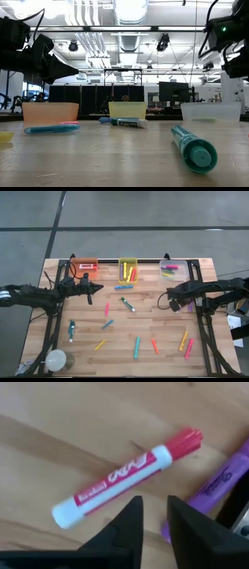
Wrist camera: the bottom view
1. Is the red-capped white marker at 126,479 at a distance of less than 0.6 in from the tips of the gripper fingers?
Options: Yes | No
No
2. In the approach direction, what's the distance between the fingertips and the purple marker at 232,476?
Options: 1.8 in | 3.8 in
1.8 in
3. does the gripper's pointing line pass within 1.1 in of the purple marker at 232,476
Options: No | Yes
No
